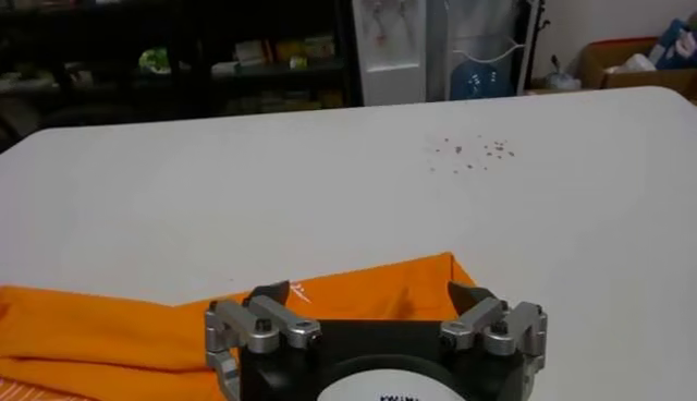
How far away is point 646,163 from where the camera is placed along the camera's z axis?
16.98 inches

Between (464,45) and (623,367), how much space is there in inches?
73.41

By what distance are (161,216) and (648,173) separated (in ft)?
2.016

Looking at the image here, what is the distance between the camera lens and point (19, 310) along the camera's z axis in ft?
1.237

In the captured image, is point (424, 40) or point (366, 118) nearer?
point (366, 118)

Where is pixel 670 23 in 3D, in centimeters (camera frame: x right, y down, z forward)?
(155.2, -87.0, 173.3)

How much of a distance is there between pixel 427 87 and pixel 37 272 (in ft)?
5.490

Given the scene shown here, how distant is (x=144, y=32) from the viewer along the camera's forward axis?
1891 mm

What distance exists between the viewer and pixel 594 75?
1667mm

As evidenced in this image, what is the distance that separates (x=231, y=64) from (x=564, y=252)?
1.899 m

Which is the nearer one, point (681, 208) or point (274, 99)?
point (681, 208)

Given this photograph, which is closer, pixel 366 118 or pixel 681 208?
pixel 681 208

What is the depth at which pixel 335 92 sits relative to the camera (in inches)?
80.53

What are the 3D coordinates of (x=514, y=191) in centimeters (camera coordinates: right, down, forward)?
(19.4, -1.3, 42.6)

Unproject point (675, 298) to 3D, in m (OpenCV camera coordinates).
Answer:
(0.275, 0.082, 0.301)

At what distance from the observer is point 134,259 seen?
0.424 metres

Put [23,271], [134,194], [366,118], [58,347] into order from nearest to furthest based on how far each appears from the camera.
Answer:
[58,347]
[23,271]
[134,194]
[366,118]

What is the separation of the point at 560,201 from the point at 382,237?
0.679ft

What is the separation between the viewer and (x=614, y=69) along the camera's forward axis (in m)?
1.659

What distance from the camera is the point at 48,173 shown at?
2.012 ft

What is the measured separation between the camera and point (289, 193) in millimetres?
481

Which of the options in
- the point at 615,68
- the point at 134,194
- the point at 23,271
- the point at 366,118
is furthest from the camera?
the point at 615,68

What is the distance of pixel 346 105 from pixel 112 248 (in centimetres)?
168.4
